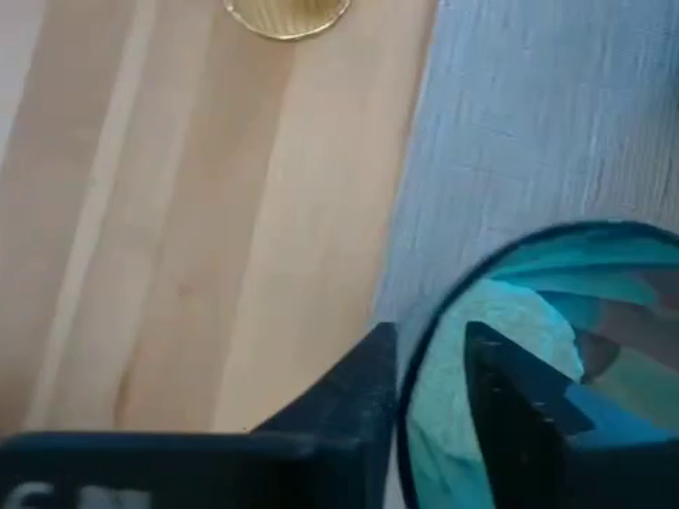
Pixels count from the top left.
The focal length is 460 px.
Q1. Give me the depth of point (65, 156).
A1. 10.5 in

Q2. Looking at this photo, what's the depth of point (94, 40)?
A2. 10.8 in

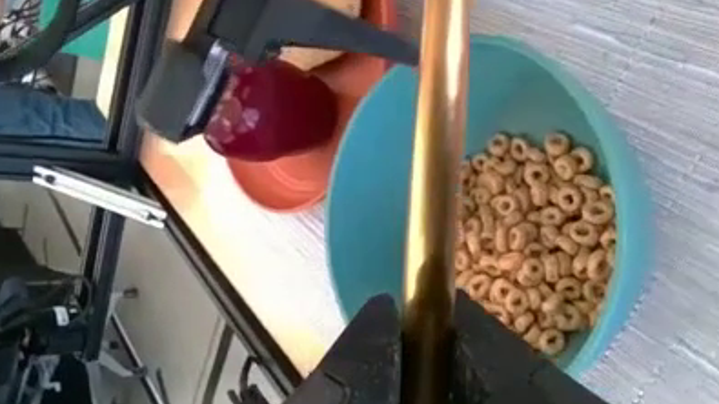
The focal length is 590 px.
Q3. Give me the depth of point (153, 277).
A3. 123.3 in

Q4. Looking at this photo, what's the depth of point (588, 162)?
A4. 9.9 in

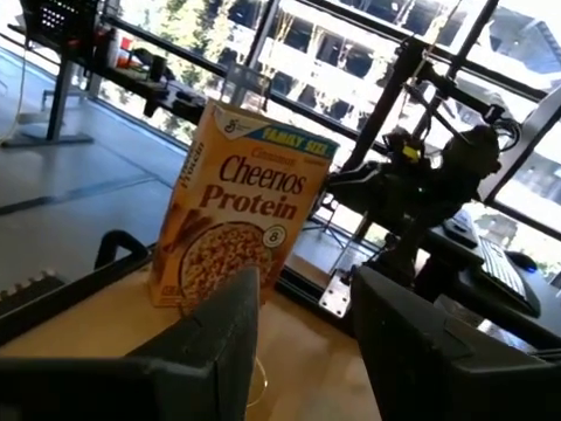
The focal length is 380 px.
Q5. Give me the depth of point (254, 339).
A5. 3.6 in

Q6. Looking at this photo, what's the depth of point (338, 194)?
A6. 22.4 in

